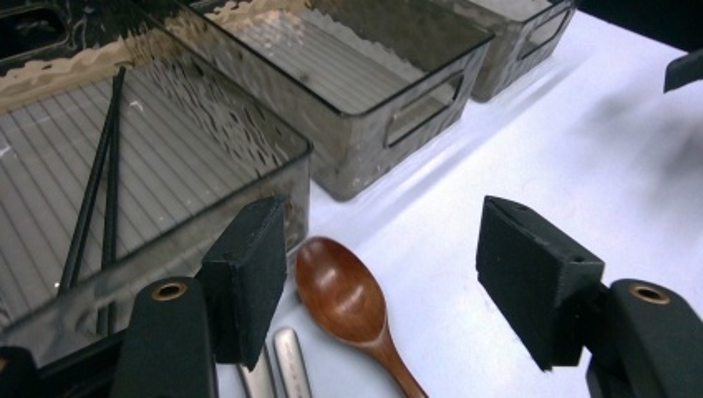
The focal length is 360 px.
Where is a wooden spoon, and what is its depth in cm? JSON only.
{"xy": [340, 291], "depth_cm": 19.7}
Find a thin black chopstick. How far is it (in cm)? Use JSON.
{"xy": [73, 259], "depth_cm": 20.7}
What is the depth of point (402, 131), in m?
0.262
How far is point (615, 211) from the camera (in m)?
0.269
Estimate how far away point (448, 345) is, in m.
0.200
